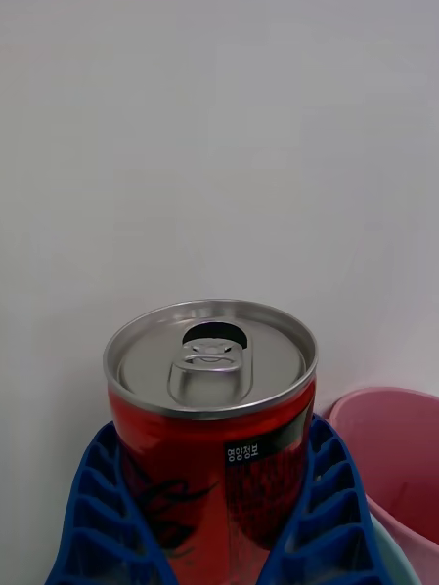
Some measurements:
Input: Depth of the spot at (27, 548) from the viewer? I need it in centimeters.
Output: I'd estimate 21.3 cm.
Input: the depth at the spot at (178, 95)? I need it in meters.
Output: Maybe 0.187 m.
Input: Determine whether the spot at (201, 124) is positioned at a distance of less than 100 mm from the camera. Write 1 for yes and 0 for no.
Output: 0
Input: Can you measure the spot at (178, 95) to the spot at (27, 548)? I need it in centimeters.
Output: Roughly 25.7 cm in a straight line.
